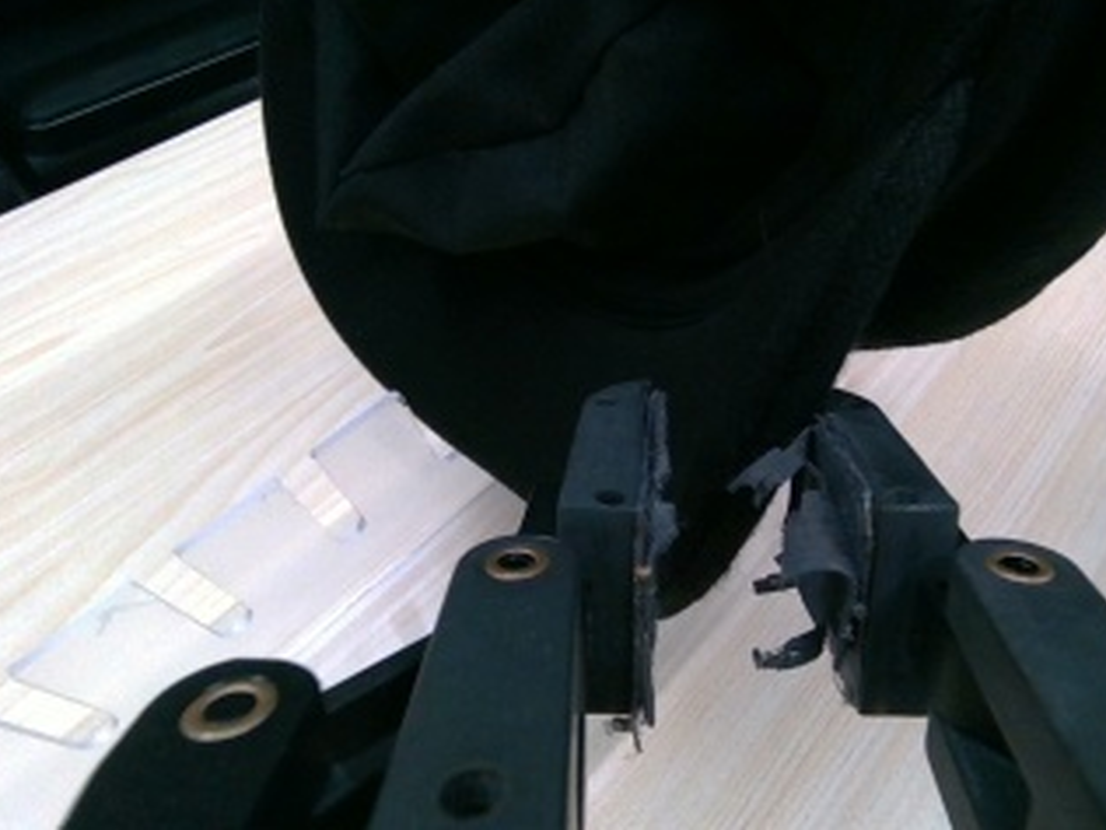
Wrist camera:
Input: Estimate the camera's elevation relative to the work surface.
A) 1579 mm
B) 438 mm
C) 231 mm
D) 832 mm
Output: C
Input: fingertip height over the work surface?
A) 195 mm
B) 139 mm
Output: B
